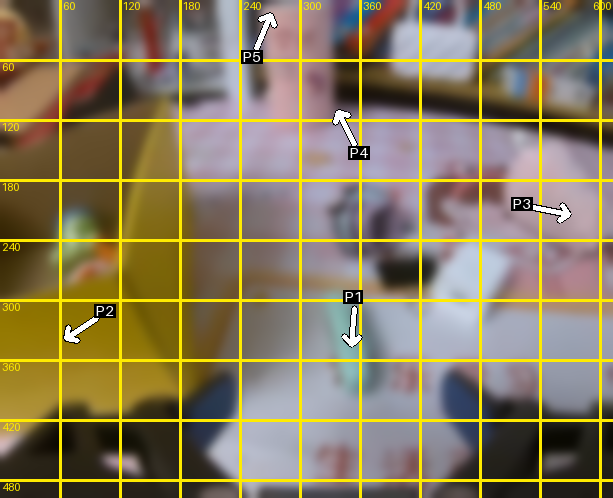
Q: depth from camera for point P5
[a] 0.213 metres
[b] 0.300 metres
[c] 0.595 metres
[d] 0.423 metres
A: d
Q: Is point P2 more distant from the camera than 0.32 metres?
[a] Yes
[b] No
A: b
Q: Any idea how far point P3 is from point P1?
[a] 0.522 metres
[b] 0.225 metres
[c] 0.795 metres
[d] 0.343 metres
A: b
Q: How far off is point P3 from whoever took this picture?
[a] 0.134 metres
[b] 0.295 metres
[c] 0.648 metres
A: b
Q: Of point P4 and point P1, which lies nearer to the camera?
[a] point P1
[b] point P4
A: a
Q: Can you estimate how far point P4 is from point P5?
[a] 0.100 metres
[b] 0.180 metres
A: b
